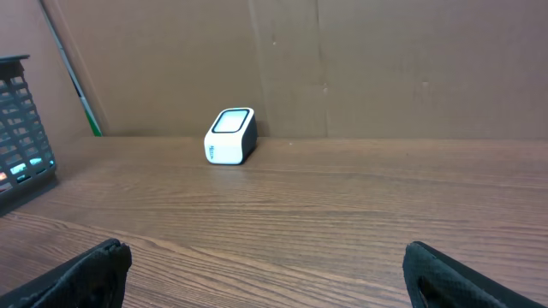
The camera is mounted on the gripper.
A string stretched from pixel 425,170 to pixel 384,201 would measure 11.4 cm.
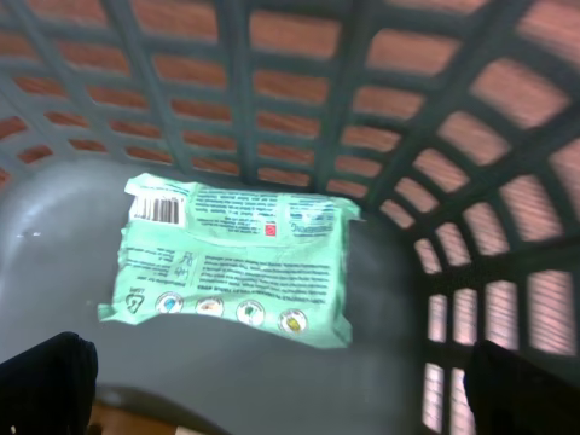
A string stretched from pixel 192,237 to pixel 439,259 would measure 11.6 cm.
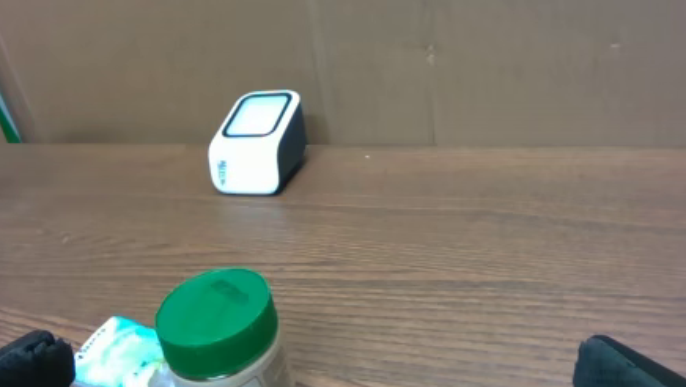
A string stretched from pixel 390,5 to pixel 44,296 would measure 47.2 cm.
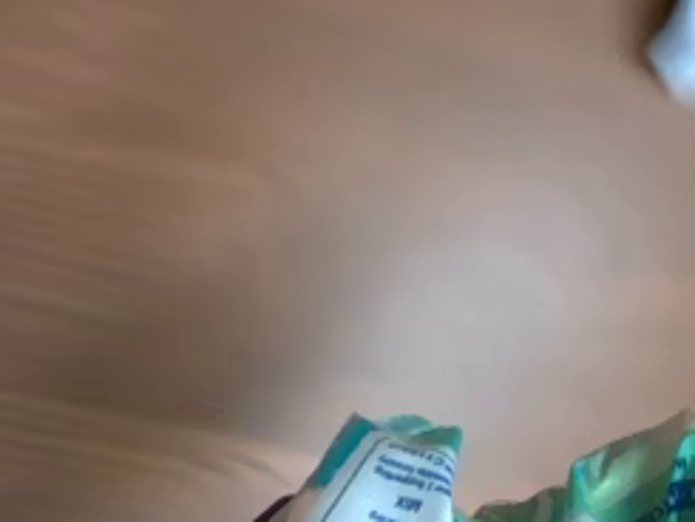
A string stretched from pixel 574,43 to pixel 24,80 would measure 26.0 cm.
